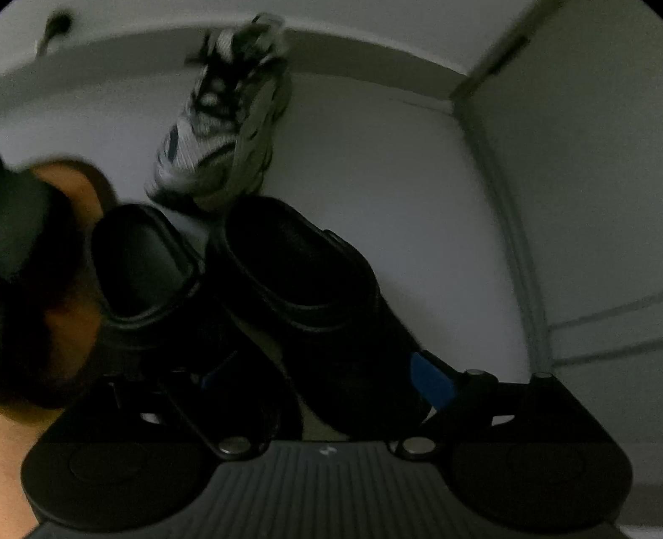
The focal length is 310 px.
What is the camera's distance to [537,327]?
1.239 ft

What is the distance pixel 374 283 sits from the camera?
227 mm

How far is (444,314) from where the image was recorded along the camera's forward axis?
35.4 cm

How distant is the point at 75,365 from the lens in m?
0.20

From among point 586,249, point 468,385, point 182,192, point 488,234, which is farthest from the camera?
point 488,234

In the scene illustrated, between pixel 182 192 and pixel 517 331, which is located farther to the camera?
pixel 517 331

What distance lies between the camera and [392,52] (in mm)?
371

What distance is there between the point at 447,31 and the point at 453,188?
0.829 feet

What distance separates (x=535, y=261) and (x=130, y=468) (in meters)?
0.49

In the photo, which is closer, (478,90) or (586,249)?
(586,249)

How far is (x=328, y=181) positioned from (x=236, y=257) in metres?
0.17

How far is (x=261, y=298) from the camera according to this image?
21.3 cm

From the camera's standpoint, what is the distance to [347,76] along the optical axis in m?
0.41

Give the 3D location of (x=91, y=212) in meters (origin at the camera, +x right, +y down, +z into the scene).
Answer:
(-0.239, -0.060, 0.240)

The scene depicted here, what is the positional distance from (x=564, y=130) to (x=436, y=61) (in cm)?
22.4

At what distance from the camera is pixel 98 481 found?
0.118 ft

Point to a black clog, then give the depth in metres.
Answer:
[307,286], 0.227 metres

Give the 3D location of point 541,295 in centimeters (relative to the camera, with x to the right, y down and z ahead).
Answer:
(30.9, 3.6, 38.5)
